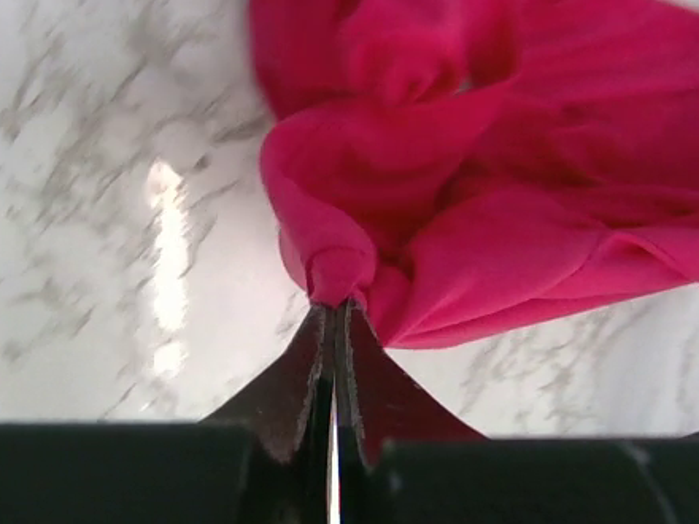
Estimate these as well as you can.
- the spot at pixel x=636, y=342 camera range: 51 cm.
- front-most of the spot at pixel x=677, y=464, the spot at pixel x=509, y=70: The spot at pixel x=677, y=464.
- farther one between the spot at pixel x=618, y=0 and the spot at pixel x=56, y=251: The spot at pixel x=618, y=0.
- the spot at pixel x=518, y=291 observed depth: 27 cm.
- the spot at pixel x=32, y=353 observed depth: 26 cm.
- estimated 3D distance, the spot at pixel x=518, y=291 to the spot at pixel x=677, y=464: 25 cm.
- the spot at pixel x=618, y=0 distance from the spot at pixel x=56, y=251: 32 cm.
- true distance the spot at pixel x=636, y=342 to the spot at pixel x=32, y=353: 44 cm.
